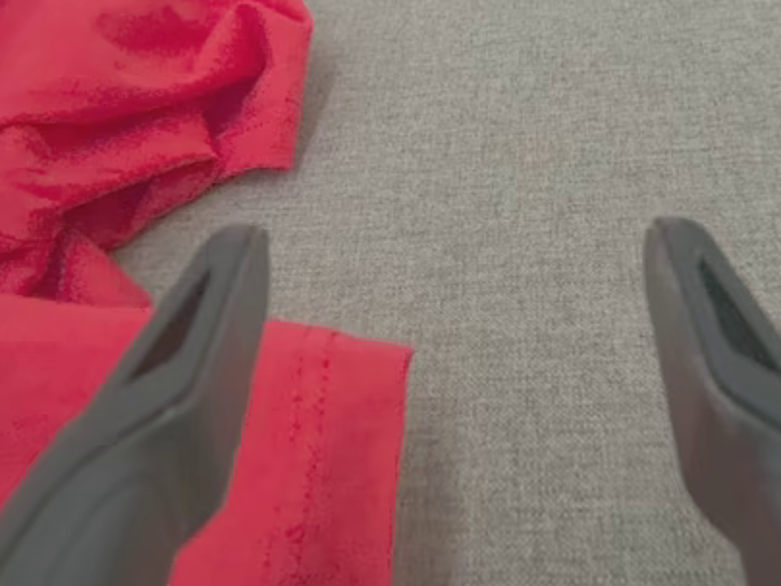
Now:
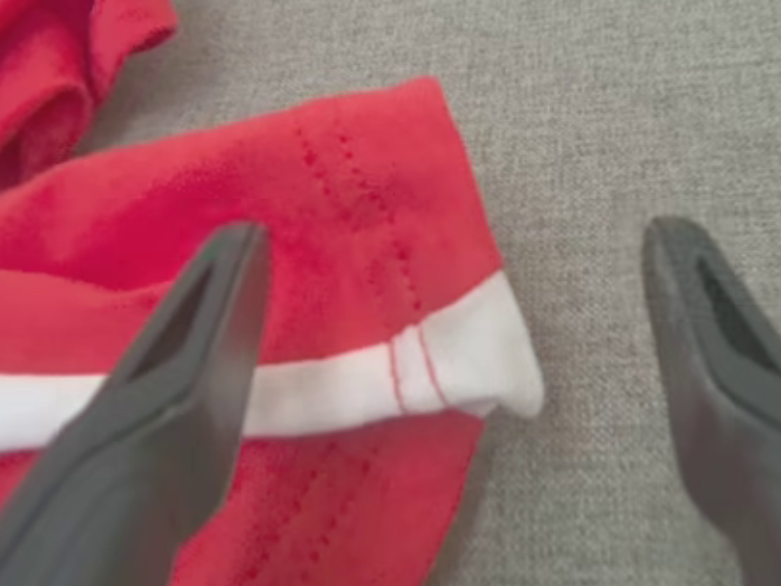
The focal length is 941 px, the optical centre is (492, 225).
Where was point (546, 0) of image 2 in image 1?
[541, 99]
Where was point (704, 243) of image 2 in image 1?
on the gripper
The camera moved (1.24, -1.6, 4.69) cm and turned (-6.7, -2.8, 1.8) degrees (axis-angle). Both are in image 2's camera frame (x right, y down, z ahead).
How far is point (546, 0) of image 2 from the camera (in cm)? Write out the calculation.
Same point in image 1: (541, 99)
Lens distortion: small
With the camera's turn undone = (541, 99) rotated by (6.7, 2.8, -1.8) degrees = (583, -18)
Parallax in x = 583 - 546 = 37 px
Pixels from centre = 583 - 492 = 91 px
Depth = (focal length * move right - pixels from centre * move ahead) / parallax = (941 * 1.24 - 91 * 4.69) / 37 = (1166.84 - 426.79) / 37 = 740.05 / 37 = 20.0 cm
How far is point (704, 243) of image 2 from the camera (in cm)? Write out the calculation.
Same point in image 1: it moves with the camera, so can't triangulate
Estimated depth ~ 10.5 cm
